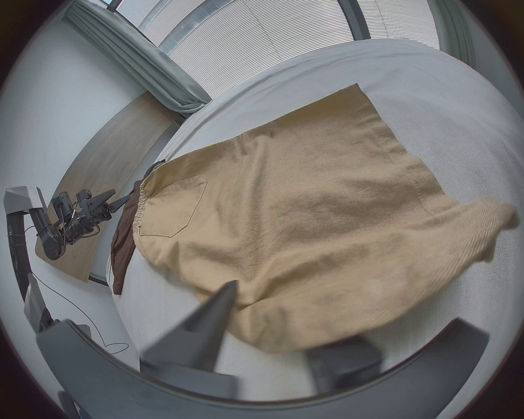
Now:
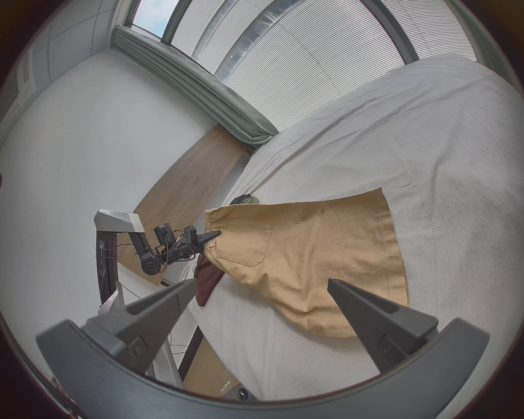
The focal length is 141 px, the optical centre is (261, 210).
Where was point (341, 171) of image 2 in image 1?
[253, 114]
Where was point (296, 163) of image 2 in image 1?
[214, 120]
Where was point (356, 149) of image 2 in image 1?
[275, 94]
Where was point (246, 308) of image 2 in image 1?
[144, 288]
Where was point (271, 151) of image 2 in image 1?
[198, 117]
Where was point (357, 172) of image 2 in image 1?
[269, 111]
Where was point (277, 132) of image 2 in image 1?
[209, 100]
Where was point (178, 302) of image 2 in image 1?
on the gripper
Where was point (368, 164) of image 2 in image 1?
[283, 103]
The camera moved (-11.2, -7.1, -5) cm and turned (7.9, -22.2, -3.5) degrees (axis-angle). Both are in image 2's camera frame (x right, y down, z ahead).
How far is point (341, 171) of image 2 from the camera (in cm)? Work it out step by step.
Same point in image 1: (253, 114)
Lens distortion: too large to triangulate
Depth by eye: about 35.2 cm
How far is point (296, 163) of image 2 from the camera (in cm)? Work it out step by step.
Same point in image 1: (214, 120)
Lens distortion: too large to triangulate
Depth by eye: about 57.7 cm
